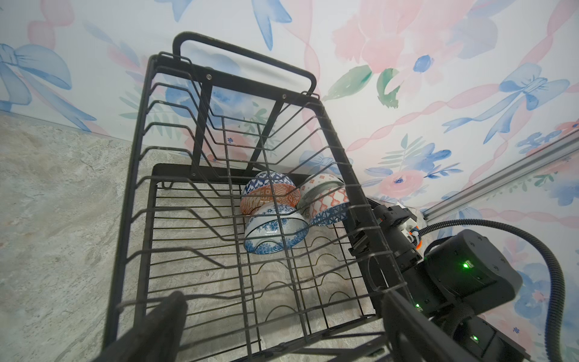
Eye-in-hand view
1. To drag the blue floral bowl seen at (264, 246) across to the dish rack seen at (270, 304), does it go up or down in the image?
down
2. moving the gripper 0.4 metres forward: do the fingertips end up past the blue floral bowl seen at (264, 246)? True or false?
true
3. Which side of the frame must the blue floral bowl seen at (264, 246) be shifted toward so it is in line with the gripper?
right
4. gripper too close to the dish rack seen at (270, 304). which way should it move sideways, left or right?
right
